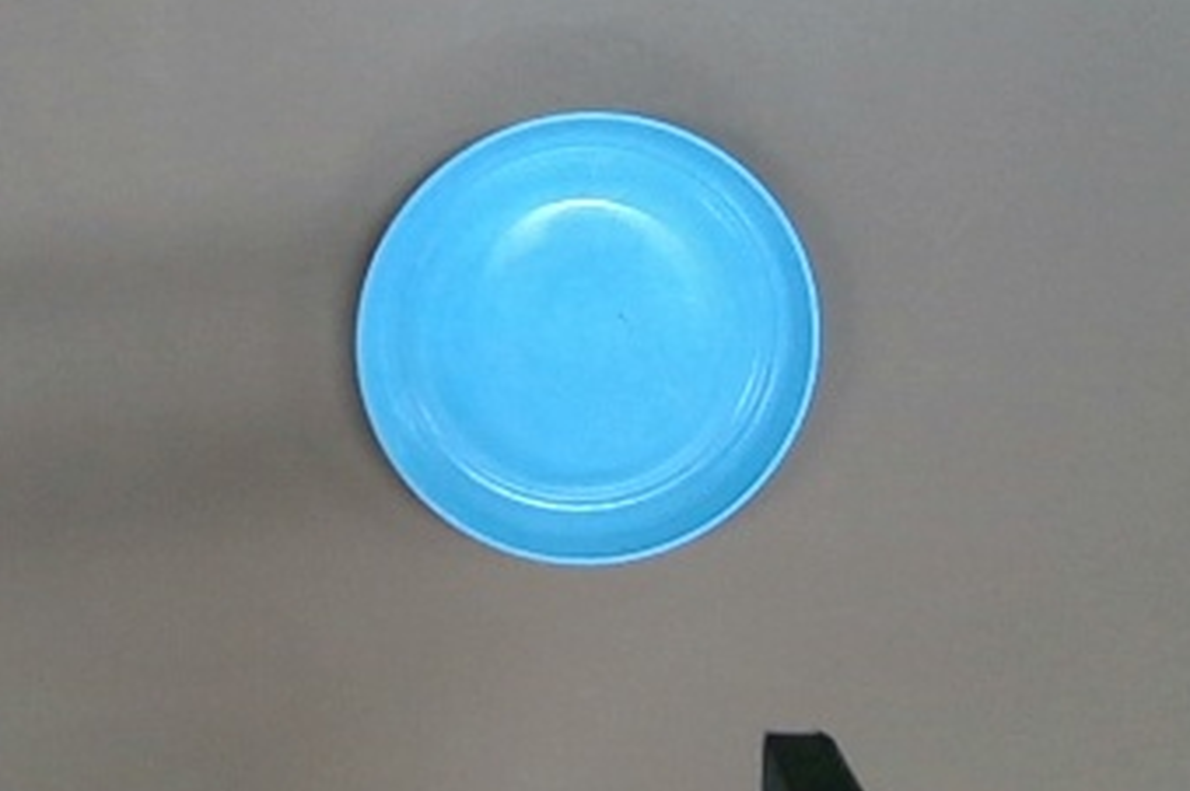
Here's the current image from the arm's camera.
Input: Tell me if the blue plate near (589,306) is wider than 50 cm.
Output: no
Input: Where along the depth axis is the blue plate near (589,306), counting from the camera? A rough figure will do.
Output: 59 cm
